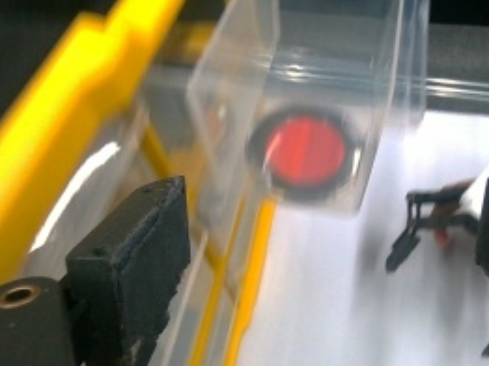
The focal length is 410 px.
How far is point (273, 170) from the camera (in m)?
0.190
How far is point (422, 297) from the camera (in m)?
0.383
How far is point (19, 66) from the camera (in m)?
0.127
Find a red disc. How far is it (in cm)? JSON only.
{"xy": [305, 144], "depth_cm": 19.4}
